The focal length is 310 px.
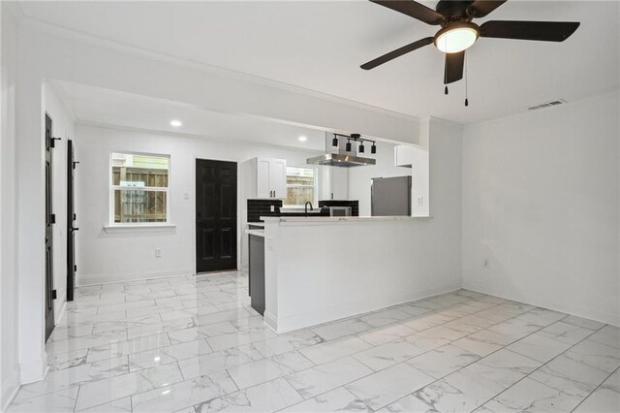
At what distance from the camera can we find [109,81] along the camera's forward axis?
2.44 m

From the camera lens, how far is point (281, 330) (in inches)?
120

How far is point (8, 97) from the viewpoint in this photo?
198cm

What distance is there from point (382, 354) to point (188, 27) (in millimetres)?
2940

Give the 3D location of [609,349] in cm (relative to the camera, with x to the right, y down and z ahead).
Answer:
(265, 126, 273)

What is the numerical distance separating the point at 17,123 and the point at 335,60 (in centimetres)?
239

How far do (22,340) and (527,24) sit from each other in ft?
12.2

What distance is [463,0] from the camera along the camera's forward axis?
1711 mm

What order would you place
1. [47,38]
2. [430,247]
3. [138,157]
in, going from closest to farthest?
[47,38], [430,247], [138,157]

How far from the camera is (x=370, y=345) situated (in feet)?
9.10

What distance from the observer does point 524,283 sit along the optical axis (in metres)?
4.09

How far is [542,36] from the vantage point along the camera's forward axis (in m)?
1.76

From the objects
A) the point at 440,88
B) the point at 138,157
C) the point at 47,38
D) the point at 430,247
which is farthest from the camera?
the point at 138,157

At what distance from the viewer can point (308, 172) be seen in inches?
280

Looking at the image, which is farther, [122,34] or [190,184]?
[190,184]

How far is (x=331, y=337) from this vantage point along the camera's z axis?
293 centimetres

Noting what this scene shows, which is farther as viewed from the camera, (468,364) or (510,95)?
(510,95)

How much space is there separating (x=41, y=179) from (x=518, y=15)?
3515mm

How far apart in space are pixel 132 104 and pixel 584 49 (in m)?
4.65

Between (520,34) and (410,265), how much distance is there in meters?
2.96

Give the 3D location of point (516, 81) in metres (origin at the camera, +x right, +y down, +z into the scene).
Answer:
(2.08, -1.25, 3.11)

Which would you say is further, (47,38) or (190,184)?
(190,184)

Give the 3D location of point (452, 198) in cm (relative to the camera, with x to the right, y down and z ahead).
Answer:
(214, -12, 464)
